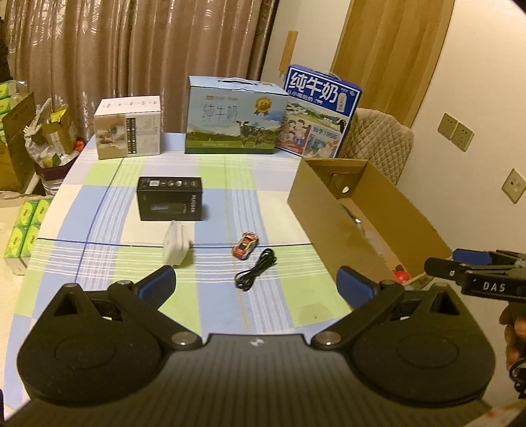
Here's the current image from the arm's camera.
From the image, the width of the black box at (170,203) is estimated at 0.089 m.
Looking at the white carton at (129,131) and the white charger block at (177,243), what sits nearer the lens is the white charger block.
